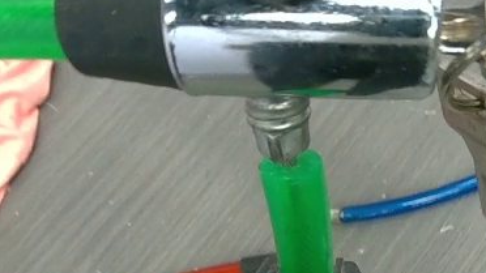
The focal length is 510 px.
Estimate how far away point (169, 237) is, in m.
0.392
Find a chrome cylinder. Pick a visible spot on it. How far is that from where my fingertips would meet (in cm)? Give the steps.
Where the fingertips would meet: pixel (304, 269), depth ~ 14.9 cm
Chrome cylinder: pixel (357, 38), depth ~ 7.2 cm
Ahead = object depth - fingertip depth = 7.2 - 14.9 = -7.7 cm
Right of the fingertips ~ 0.9 cm
Down from the fingertips ~ -4.1 cm
Total distance = sqrt(ahead**2 + right**2 + down**2) = sqrt((-7.7)**2 + 0.9**2 + (-4.1)**2) = 8.8 cm
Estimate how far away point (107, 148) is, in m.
0.433
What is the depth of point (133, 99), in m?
0.448
